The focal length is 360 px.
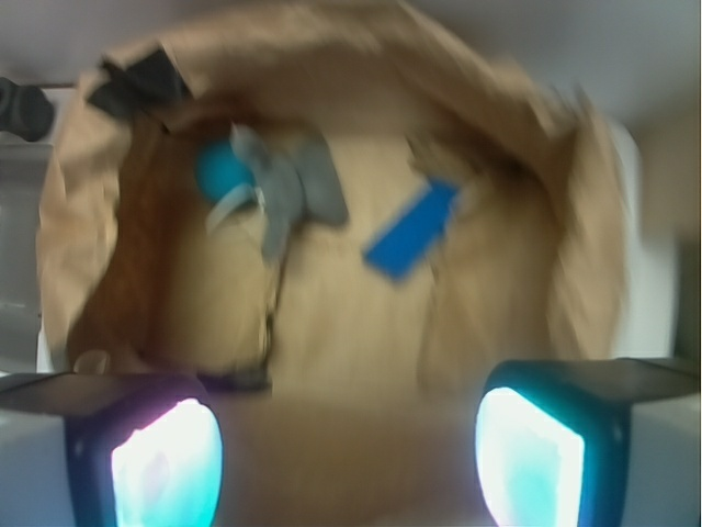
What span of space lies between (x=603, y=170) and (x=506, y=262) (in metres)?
0.114

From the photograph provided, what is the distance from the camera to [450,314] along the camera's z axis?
238 millimetres

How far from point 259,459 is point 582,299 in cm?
21.5

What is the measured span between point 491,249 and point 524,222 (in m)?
0.027

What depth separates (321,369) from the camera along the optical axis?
24.1 centimetres

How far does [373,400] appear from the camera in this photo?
23.9cm

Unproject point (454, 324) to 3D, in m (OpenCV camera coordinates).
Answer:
(0.080, 0.037, 0.237)

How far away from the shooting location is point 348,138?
0.798 ft

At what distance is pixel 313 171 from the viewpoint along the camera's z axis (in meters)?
0.210

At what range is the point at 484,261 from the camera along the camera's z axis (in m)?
0.237

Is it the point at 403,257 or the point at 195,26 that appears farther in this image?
the point at 403,257

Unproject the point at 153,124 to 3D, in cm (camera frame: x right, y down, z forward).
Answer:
(-11.3, -9.0, 22.0)

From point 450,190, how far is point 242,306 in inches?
6.08

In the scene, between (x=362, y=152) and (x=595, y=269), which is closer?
(x=595, y=269)

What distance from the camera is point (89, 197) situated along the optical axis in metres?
0.144

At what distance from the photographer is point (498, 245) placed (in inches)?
9.32

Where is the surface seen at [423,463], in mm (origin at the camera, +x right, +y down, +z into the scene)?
(60, 130, 236)

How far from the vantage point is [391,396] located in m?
0.239

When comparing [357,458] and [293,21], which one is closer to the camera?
[293,21]

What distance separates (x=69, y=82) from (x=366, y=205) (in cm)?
24.3

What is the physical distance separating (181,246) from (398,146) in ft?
0.533
